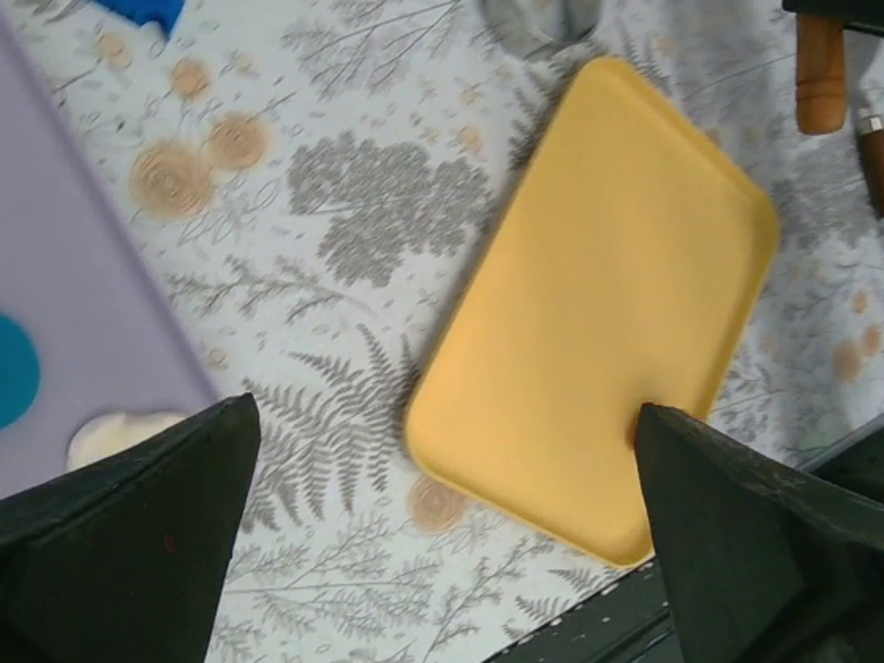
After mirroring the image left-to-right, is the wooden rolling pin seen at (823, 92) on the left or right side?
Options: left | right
left
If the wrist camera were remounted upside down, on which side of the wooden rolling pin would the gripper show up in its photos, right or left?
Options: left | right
right
